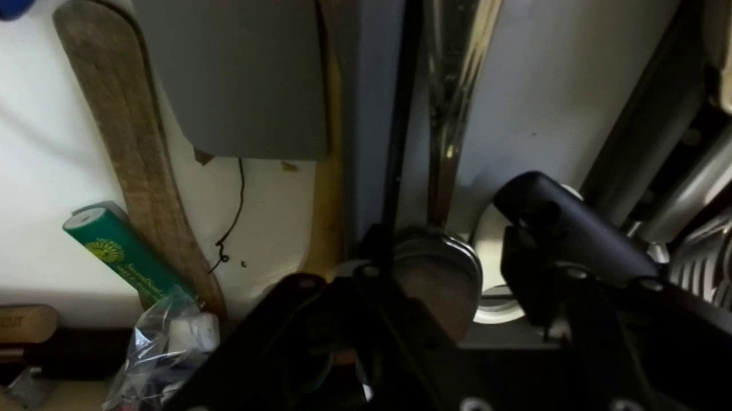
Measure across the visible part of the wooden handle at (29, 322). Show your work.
Real size ≈ 2.2 cm
Edges: (29, 306), (29, 342)
Size in pixels = 342 − 306 = 36 px
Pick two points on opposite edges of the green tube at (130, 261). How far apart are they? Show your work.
Real size ≈ 2.1 cm
Edges: (119, 275), (145, 245)
Size in pixels = √((145 − 119)² + (275 − 245)²) = 40 px
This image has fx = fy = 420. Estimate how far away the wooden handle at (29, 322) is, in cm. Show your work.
Distance = focal length × real size / size in pixels = 420 × 2.2 / 36 = 25.7 cm
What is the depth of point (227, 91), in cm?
14.4
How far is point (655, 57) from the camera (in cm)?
14.6
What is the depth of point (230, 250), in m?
0.224
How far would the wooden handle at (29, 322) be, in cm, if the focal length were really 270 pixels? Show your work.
Distance = focal length × real size / size in pixels = 270 × 2.2 / 36 = 16.5 cm
